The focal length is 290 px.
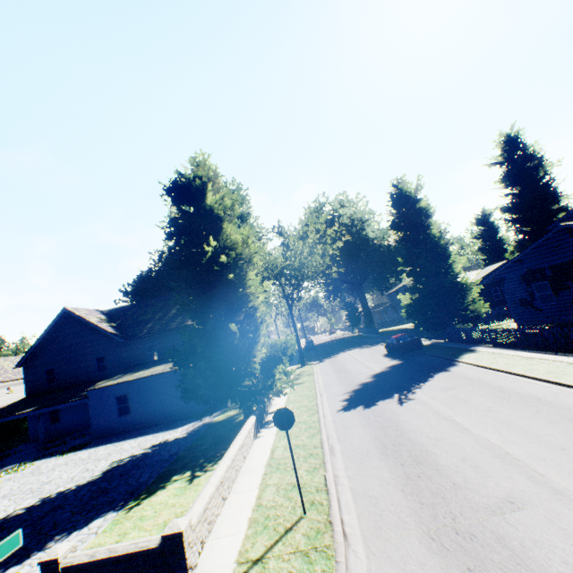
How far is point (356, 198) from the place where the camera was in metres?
56.1

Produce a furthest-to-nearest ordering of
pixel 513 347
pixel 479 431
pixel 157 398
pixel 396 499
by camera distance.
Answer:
pixel 157 398
pixel 513 347
pixel 479 431
pixel 396 499

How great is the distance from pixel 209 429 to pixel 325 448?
8.65m

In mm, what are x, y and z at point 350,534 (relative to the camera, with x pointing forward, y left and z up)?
(5676, -1268, -4922)

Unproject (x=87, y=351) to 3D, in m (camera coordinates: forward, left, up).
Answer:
(26.88, 18.69, -6.09)

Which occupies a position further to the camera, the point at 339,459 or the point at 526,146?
the point at 526,146

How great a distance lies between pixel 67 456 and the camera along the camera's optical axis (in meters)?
17.3

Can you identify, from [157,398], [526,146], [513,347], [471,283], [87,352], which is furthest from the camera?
[526,146]

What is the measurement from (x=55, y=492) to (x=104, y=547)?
902 cm

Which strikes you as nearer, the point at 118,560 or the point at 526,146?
the point at 118,560

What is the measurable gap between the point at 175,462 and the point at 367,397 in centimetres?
940

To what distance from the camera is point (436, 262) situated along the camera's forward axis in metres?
25.7

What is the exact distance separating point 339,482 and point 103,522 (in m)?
7.07

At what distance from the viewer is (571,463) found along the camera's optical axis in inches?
244

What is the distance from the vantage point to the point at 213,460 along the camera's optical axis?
11.2m

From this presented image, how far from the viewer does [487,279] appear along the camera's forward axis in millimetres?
22438

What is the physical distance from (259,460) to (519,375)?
1160 centimetres

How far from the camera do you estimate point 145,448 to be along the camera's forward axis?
49.0ft

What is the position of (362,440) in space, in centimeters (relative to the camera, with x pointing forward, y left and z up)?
(977, -258, -527)

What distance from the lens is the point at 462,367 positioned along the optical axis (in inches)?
635

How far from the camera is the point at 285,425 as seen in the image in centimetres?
674

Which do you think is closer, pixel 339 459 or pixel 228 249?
pixel 339 459

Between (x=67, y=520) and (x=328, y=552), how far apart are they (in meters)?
8.98
